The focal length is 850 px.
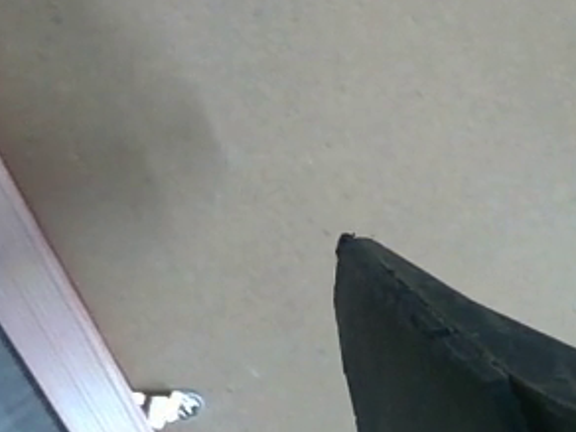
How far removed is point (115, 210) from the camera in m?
0.171

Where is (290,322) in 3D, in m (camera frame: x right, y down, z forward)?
(0.000, 0.025, 0.211)

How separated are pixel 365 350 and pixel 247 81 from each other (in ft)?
0.224

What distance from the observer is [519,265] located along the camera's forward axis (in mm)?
254

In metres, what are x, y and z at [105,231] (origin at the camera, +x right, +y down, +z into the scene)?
(-0.037, 0.003, 0.171)

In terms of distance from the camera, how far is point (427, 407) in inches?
4.21

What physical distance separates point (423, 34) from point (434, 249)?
59mm

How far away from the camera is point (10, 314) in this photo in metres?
0.161

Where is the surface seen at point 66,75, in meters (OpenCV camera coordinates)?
(-0.041, -0.026, 0.153)

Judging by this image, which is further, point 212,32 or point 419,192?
point 419,192

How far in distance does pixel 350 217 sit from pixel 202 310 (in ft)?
0.140

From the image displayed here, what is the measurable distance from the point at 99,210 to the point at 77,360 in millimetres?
32

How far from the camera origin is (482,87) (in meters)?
0.218

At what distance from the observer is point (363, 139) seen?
20.2cm

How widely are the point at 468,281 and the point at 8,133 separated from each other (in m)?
0.140

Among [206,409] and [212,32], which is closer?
[212,32]

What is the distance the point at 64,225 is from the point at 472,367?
96mm

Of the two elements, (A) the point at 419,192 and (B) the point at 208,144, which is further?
(A) the point at 419,192

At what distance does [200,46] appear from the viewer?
167mm

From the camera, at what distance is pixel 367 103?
0.198 m

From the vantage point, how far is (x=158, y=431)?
0.652 ft
